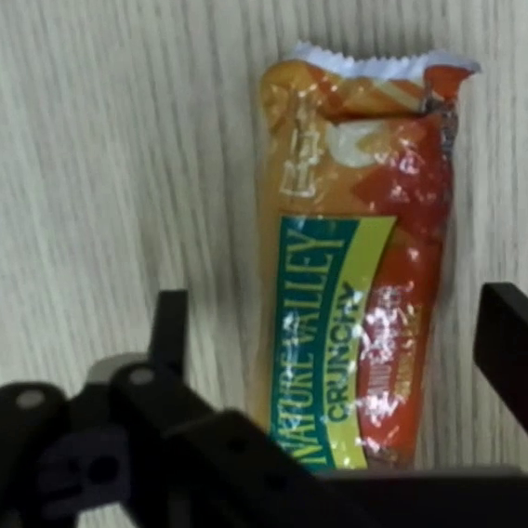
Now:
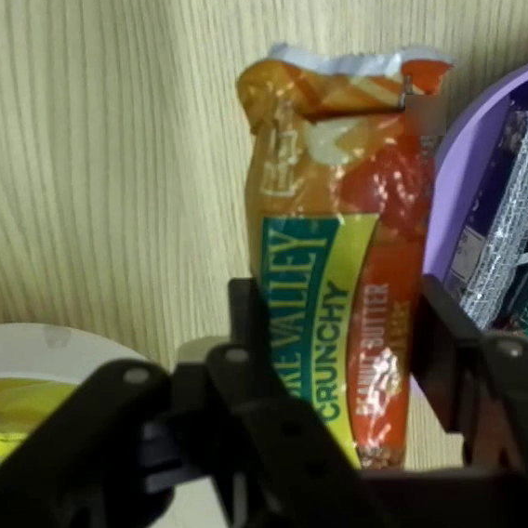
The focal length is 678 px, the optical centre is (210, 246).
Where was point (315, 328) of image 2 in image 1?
moved
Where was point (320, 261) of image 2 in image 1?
moved
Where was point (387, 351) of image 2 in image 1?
moved
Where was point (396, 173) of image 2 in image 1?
moved
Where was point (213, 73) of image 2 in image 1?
out of view
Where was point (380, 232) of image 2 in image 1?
moved
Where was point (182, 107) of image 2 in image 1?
out of view
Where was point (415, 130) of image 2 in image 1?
moved
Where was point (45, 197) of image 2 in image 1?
out of view
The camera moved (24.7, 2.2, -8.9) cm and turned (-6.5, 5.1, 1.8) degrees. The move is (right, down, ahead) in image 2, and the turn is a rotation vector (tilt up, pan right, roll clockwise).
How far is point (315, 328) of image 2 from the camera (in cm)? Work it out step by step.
Match in image 1: it moved, so can't triangulate
Depth ≈ 15.0 cm
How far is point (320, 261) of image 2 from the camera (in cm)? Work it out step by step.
Match in image 1: it moved, so can't triangulate
Depth ≈ 14.5 cm
